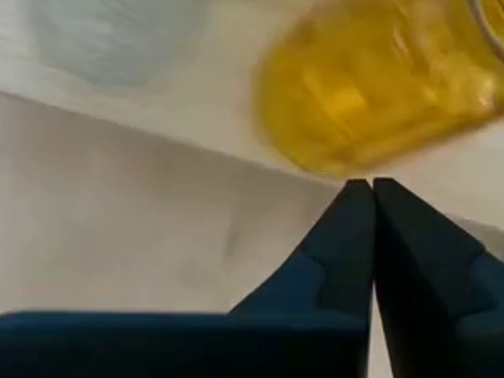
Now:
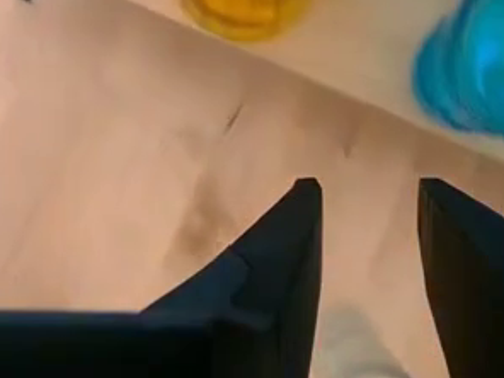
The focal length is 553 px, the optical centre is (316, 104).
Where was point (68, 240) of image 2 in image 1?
out of view
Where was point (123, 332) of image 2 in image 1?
on the gripper
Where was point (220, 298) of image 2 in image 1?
on the gripper
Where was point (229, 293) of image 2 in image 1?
on the gripper
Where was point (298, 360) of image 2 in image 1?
on the gripper
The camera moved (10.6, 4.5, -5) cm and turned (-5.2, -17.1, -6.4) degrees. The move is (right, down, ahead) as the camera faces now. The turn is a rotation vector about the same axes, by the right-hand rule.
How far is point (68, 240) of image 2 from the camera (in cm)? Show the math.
In image 1: out of view, so can't triangulate
Depth ≈ 37.9 cm
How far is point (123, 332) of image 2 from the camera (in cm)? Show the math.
In image 1: it moves with the camera, so can't triangulate
Depth ≈ 3.5 cm
